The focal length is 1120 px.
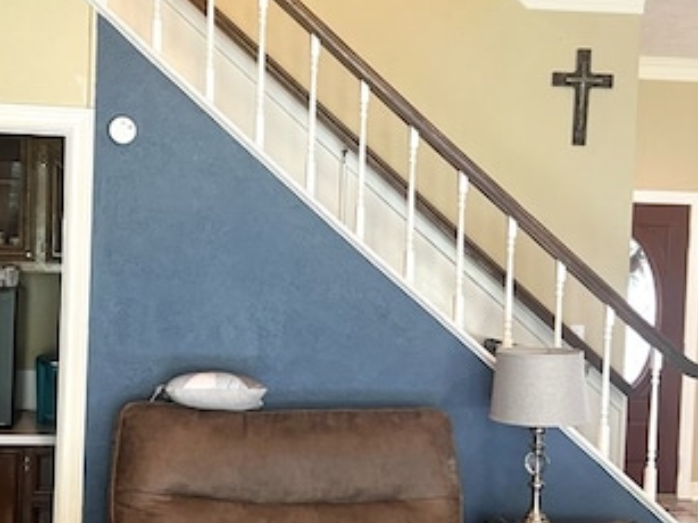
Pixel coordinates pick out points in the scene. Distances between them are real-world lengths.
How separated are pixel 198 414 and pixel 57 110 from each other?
1.18m

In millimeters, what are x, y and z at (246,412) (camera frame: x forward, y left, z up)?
(3813, 351, -518)

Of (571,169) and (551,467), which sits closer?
(551,467)

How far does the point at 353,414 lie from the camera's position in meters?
3.86

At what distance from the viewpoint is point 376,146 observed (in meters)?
5.20

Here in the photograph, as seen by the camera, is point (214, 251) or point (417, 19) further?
point (417, 19)

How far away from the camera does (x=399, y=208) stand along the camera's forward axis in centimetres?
483

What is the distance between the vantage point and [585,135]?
5.34 meters

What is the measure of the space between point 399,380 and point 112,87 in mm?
1480

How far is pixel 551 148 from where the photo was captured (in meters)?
5.35

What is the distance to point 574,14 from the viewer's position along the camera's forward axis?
530 cm

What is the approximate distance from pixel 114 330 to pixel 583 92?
2526mm

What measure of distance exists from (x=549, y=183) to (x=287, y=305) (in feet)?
5.88

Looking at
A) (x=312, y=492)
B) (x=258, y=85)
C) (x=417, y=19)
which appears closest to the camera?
(x=312, y=492)

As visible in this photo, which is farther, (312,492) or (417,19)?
(417,19)

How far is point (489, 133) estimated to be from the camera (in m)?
5.33

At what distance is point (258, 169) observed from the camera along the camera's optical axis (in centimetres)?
404

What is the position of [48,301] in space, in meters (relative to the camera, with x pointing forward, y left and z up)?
(4.89, 1.33, -0.18)

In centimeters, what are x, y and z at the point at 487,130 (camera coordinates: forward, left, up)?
(532, -64, 61)

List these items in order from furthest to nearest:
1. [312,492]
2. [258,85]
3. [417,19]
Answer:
[417,19] > [258,85] > [312,492]

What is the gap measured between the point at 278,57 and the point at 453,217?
109 centimetres

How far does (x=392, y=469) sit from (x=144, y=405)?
0.87m

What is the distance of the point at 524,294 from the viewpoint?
4.80m
